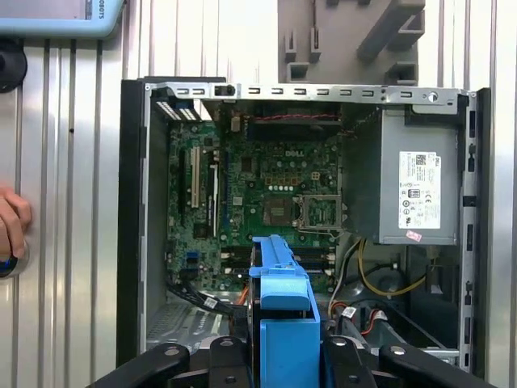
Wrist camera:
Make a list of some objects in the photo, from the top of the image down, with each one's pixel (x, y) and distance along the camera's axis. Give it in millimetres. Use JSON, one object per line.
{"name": "green motherboard", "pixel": [227, 188], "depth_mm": 462}
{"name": "black cable", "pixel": [350, 280], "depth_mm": 471}
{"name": "black cable", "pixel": [186, 292], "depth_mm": 416}

